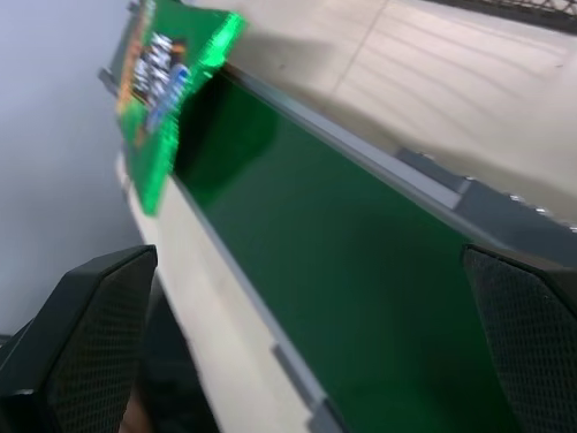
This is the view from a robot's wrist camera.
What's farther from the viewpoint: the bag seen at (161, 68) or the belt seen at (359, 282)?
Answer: the bag
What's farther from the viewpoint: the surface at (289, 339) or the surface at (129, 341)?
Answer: the surface at (289, 339)
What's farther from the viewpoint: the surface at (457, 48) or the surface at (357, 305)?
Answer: the surface at (457, 48)
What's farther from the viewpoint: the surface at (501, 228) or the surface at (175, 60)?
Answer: the surface at (175, 60)
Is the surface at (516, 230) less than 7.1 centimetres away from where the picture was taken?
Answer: no
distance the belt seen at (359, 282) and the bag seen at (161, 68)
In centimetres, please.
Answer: 24.9 centimetres
